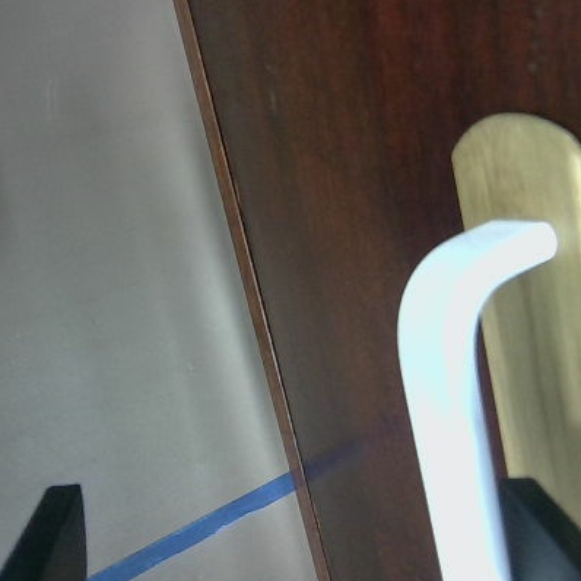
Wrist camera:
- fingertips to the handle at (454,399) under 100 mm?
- Yes
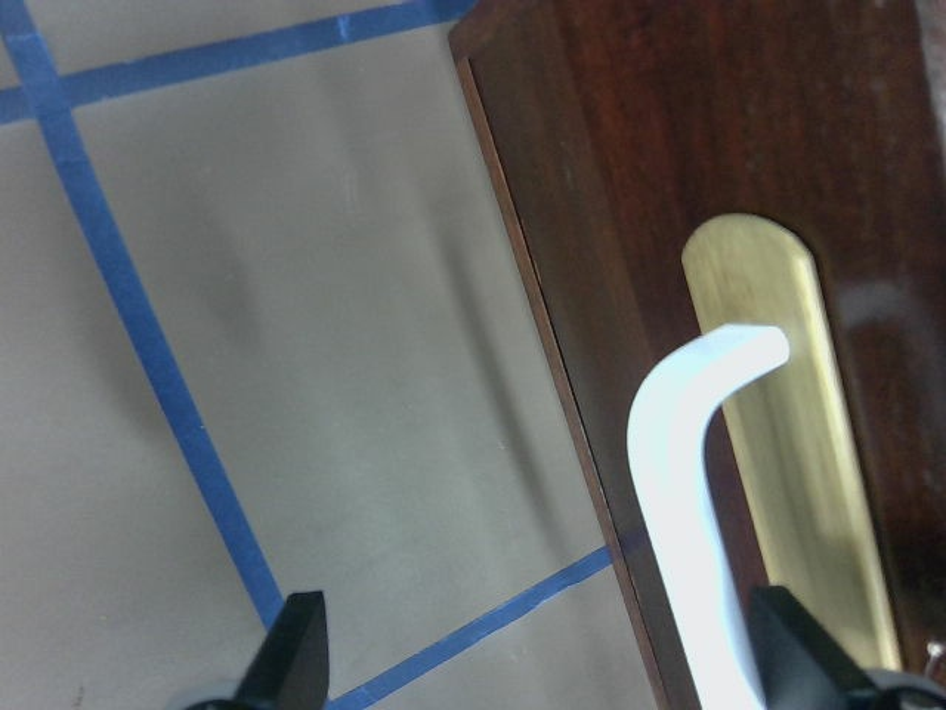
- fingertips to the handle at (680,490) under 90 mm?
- Yes
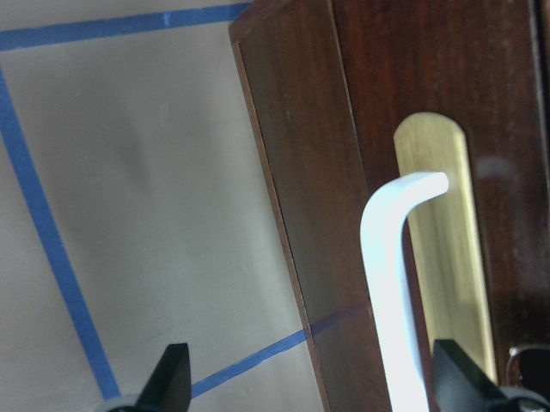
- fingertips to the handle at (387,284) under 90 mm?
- Yes
